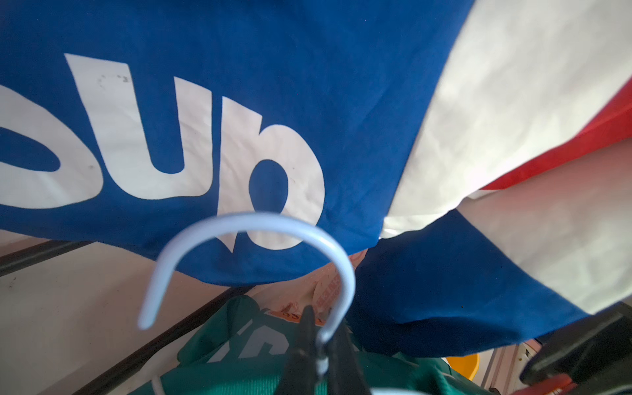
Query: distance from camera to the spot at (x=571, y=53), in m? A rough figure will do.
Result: The depth is 0.07 metres.
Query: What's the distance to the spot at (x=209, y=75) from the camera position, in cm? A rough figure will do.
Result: About 11 centimetres from the camera.
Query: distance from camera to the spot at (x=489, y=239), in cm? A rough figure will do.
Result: I'd say 13 centimetres.
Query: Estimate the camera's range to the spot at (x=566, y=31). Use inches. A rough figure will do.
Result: That's 3 inches.
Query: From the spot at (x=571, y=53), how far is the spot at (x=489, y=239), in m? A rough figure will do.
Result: Just about 0.10 metres.
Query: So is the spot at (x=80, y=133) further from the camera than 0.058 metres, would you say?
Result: Yes.
